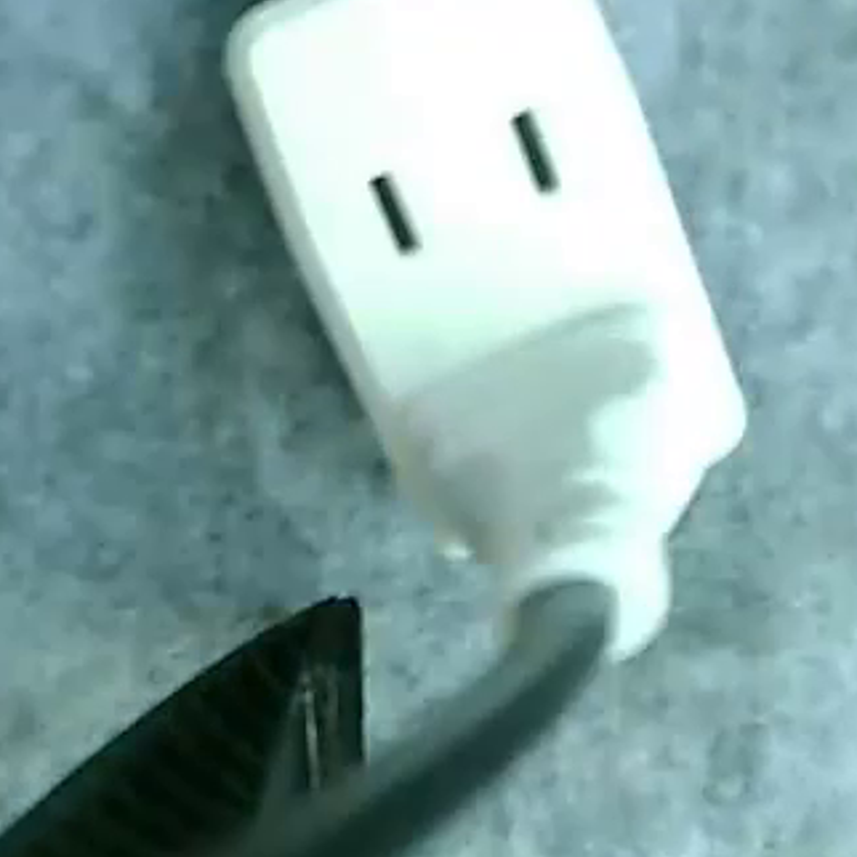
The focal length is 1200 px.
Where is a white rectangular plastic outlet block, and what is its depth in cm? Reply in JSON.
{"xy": [448, 134], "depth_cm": 10.4}
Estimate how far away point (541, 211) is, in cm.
10.6
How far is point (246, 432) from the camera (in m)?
0.120
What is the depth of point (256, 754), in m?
0.100
